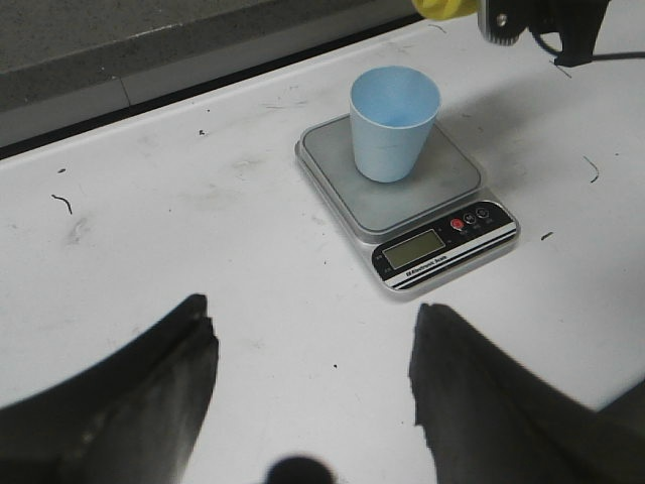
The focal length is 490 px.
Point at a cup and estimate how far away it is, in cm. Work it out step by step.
Location: (395, 100)
Opposite edges: (395, 66), (395, 180)
Size in the image = 180 - 66 = 114 px
Real size ≈ 10.0 cm
Distance = focal length × real size / size in the image = 490 × 10.0 / 114 = 43.0 cm
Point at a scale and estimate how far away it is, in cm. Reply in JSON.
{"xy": [421, 229], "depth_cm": 44.9}
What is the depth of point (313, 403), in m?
0.380
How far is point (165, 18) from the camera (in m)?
0.511
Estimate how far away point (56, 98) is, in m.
0.507
